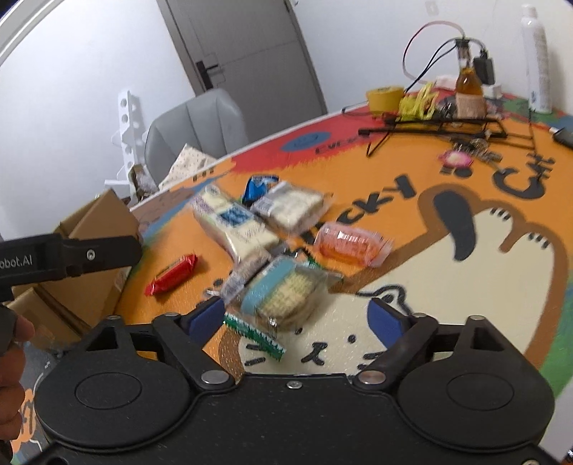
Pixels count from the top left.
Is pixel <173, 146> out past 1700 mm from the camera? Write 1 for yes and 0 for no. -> 0
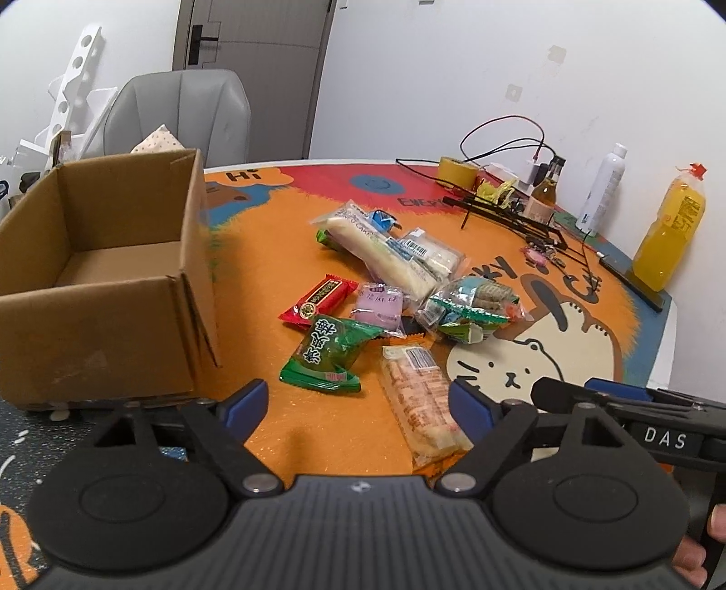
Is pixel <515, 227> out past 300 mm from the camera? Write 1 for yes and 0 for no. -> 1
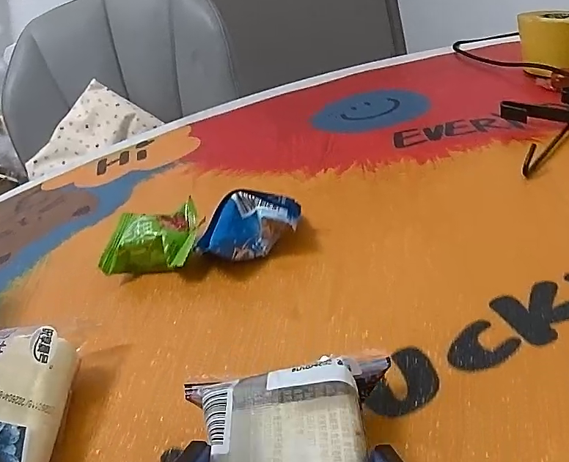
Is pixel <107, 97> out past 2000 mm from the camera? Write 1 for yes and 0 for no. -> 0
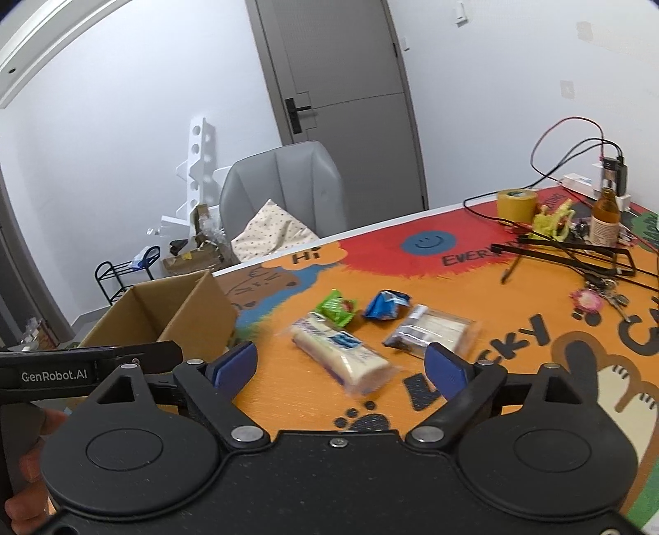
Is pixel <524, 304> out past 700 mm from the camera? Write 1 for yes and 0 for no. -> 0
